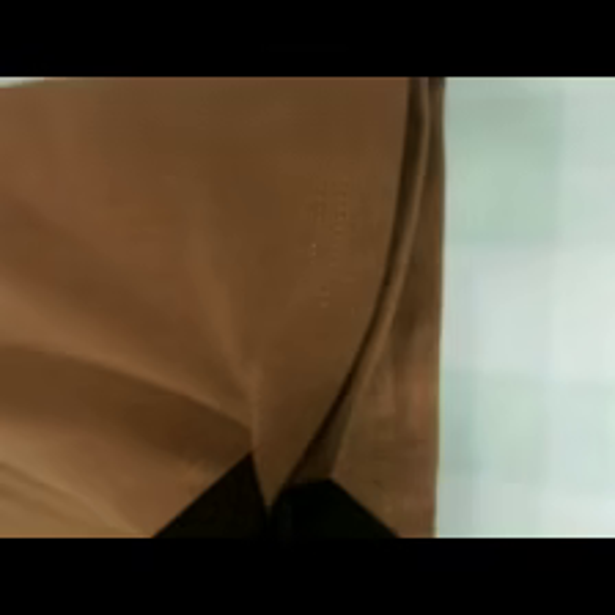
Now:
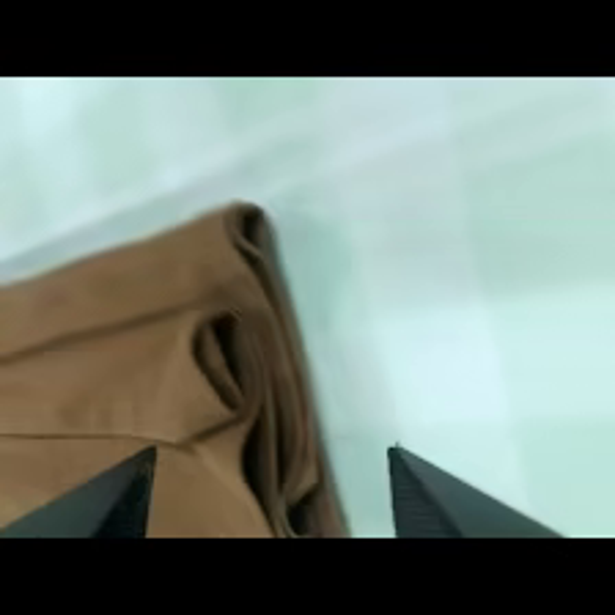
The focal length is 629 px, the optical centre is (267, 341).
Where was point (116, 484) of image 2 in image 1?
on the gripper
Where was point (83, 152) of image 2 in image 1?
out of view
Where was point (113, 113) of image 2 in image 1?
out of view
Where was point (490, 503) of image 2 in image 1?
on the gripper
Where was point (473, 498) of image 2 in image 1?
on the gripper
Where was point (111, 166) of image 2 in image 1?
out of view
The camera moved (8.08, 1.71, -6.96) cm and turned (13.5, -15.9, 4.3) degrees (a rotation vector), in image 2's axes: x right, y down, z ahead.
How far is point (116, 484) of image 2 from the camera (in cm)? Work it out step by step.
In image 1: it moves with the camera, so can't triangulate
Depth: about 16.1 cm
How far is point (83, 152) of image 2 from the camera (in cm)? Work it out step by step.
In image 1: out of view, so can't triangulate
Depth: about 27.8 cm
